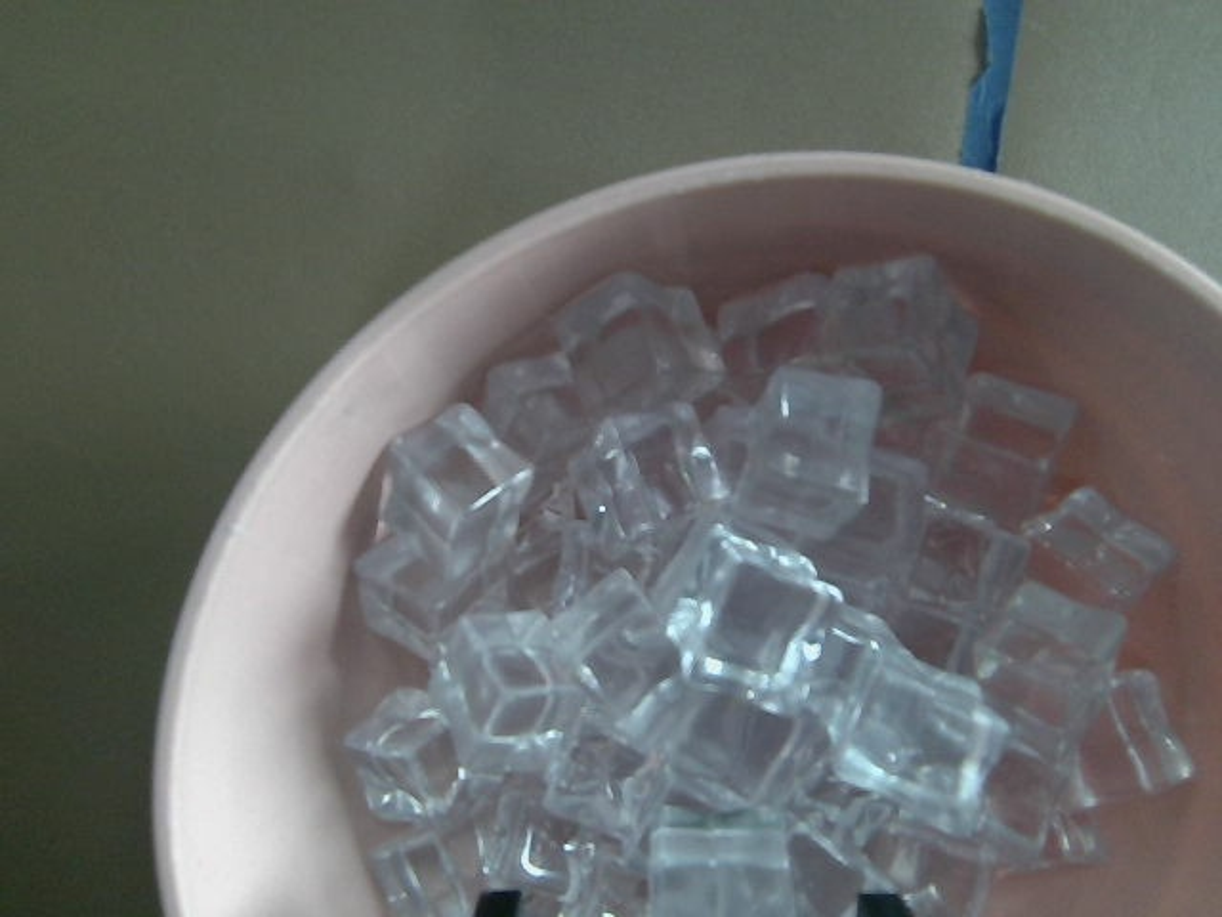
the pink bowl @ (x=1096, y=316)–the ice @ (x=638, y=342) distance	0.08 meters
the ice @ (x=638, y=342) depth (from camera)	0.17 meters
width of the ice @ (x=638, y=342)	0.03 meters
